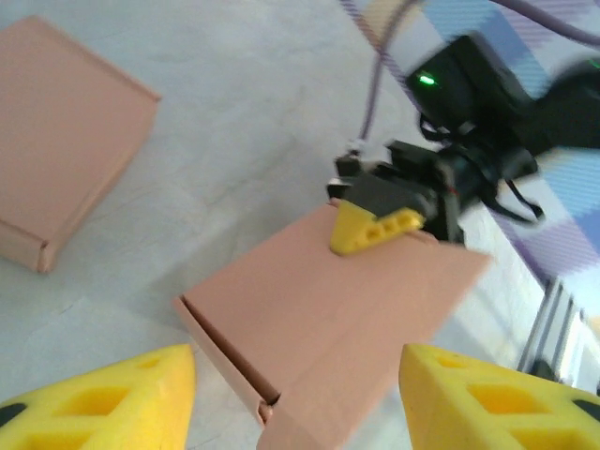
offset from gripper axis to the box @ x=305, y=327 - Right by 0.6 centimetres, down by 7.4 centimetres.
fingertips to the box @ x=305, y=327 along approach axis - 9.8 centimetres.
